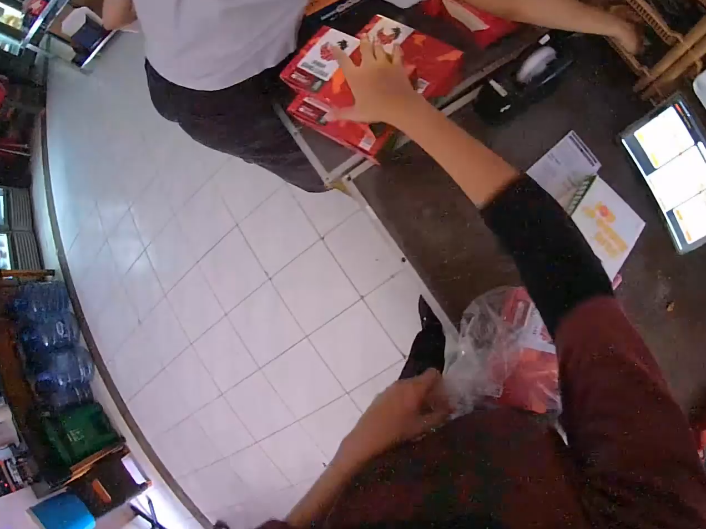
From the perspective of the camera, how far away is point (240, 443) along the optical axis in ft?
4.923

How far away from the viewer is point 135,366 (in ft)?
5.738

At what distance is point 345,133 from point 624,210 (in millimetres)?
436

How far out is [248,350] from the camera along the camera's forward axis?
4.960 ft

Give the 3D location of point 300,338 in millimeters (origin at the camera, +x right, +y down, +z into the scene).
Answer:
(-233, 319, 1451)

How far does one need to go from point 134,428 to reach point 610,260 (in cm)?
258.9

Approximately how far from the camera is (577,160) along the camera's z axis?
0.445 metres

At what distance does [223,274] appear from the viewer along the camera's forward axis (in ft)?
5.099

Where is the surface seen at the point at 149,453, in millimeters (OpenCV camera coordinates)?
(-1409, 1262, 1734)

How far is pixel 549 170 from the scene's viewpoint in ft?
1.514

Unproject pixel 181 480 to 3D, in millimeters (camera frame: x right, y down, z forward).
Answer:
(-1162, 1405, 1693)

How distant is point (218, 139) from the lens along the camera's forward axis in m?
0.675

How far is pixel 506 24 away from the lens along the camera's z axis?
41.2cm

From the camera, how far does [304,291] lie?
1448 mm
